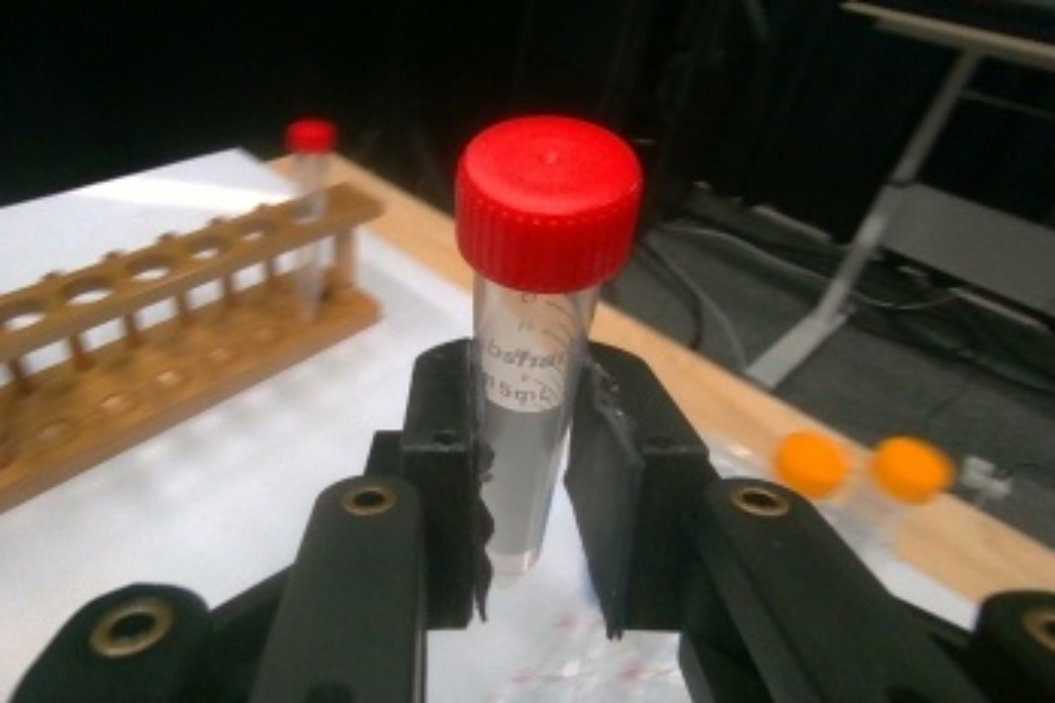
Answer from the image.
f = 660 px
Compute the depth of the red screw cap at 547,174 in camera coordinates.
58 mm.
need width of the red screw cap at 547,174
17 mm.
